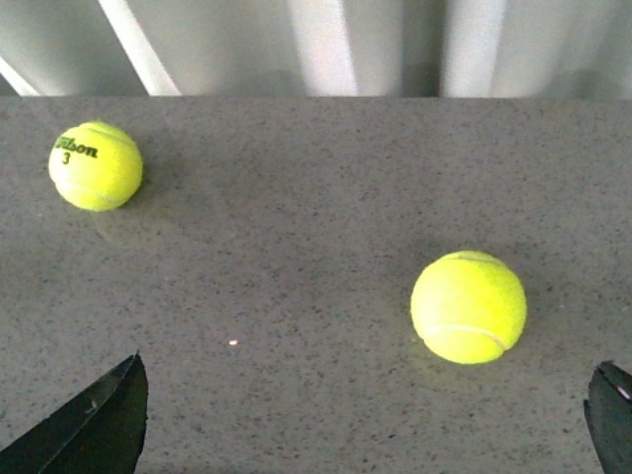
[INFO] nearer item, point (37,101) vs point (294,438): point (294,438)
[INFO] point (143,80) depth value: 20.6 inches
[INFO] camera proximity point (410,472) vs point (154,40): point (410,472)
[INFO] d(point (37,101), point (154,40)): 7.1 inches
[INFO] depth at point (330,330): 14.4 inches
